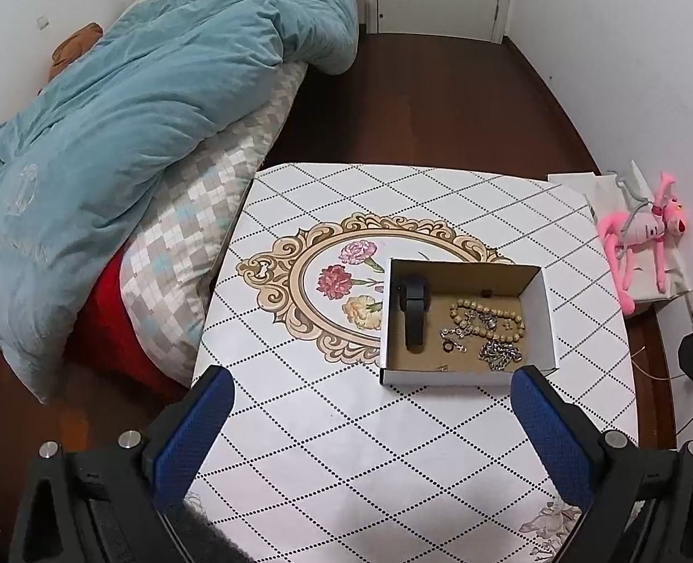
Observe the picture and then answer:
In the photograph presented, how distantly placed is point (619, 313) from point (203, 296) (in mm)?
604

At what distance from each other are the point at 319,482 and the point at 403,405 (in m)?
0.12

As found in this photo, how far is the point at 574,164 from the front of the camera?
3.681 feet

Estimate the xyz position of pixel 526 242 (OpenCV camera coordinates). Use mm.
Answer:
(257, -54, 430)

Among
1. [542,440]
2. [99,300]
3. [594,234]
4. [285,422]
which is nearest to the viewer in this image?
[542,440]

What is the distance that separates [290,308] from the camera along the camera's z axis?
0.41 m

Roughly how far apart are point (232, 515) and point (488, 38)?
8.560 ft

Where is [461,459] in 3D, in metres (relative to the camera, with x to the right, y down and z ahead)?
(0.119, 0.192, 0.309)

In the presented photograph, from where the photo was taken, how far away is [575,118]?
109.0 cm

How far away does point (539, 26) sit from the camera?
1.19m

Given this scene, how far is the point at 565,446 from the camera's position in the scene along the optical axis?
67 millimetres

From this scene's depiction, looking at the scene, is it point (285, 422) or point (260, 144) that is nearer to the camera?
point (285, 422)

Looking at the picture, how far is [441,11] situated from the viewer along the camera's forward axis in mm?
1592

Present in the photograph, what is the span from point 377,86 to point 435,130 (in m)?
0.43

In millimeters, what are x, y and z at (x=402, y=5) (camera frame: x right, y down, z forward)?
(322, -1760, 1590)

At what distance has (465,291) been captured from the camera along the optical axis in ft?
1.29

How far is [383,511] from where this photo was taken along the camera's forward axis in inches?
11.41

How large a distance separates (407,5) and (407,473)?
2362 mm

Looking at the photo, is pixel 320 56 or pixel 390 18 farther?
pixel 390 18

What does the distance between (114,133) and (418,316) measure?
0.47 metres

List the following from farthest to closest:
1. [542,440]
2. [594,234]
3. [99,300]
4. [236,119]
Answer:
[236,119] > [594,234] > [99,300] > [542,440]

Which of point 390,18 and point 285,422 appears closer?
point 285,422

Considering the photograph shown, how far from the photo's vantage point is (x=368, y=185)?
49.9 cm
